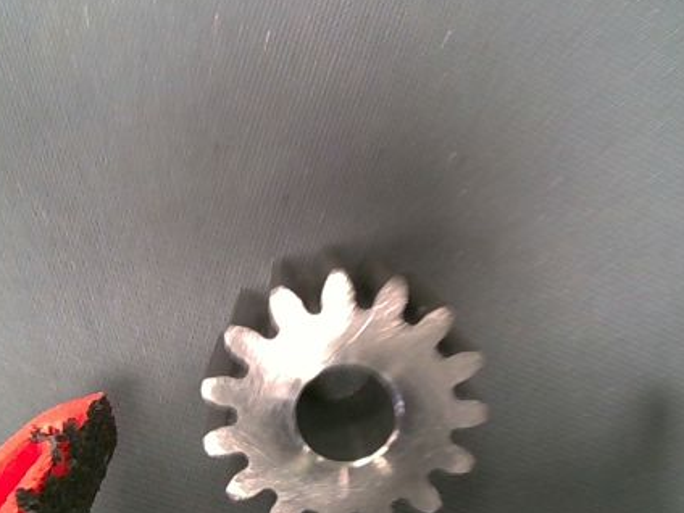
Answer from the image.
(1) So how far away from us is the spot at pixel x=233, y=233 in this picture?
Solution: About 11.2 centimetres
(2) So how far away from us is the spot at pixel x=308, y=55 in this picture?
Solution: About 10.8 centimetres
(3) So how far away from us is the spot at pixel x=210, y=291 in this picture?
Solution: About 11.3 centimetres
(4) So how far away from us is the spot at pixel x=475, y=137 in this picture?
Solution: About 11.3 centimetres
(5) So how far away from us is the spot at pixel x=436, y=81 in this picture?
Solution: About 11.1 centimetres
